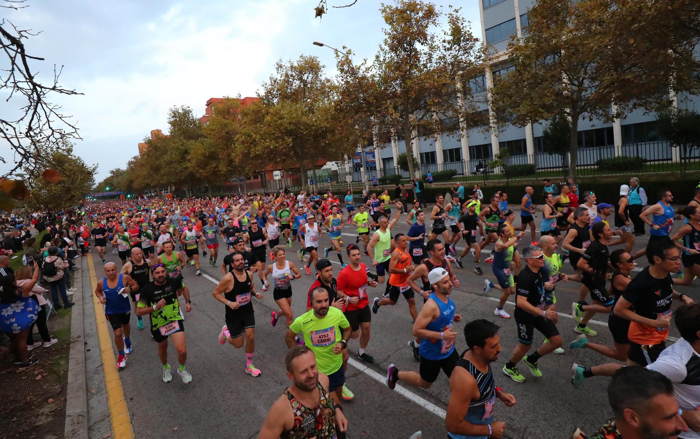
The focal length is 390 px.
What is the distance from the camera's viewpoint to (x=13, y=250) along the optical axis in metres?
19.4

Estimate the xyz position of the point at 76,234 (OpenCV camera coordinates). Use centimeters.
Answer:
(-1533, 81, 2216)

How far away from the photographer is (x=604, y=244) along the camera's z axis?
6.09 m

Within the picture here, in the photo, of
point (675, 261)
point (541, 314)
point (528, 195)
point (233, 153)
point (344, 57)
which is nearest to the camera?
point (675, 261)

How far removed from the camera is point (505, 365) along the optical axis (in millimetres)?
5035

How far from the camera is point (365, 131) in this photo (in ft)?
75.6

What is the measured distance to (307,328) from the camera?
4.21 meters

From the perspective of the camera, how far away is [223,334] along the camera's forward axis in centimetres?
627

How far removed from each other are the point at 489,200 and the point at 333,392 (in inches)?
771

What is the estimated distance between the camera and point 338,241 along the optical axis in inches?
496

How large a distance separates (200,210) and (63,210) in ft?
65.0

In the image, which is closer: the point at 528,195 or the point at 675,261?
the point at 675,261

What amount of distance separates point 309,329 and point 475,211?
754 cm

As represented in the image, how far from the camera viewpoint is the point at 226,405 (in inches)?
200

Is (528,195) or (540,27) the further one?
(540,27)

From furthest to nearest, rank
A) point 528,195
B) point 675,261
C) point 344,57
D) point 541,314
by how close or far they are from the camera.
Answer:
1. point 344,57
2. point 528,195
3. point 541,314
4. point 675,261

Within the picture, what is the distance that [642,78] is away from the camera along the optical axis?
13930 mm

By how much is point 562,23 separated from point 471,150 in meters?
22.0

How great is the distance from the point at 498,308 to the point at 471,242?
11.6 feet

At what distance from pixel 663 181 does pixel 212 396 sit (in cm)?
1768

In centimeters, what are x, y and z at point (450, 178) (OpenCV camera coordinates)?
(775, -318, 3030)

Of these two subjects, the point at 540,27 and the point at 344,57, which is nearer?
the point at 540,27

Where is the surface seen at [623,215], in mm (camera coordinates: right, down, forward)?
(7057, -95, 10203)
